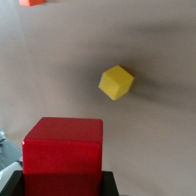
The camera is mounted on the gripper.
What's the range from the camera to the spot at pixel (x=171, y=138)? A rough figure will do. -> Close to 53 centimeters.
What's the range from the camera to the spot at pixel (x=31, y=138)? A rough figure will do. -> Close to 15 centimeters.
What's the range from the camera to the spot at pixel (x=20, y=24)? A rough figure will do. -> Close to 79 centimeters.
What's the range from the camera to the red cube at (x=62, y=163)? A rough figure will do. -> Close to 14 centimeters.
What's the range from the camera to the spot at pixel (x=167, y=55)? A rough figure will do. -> Close to 45 centimeters.
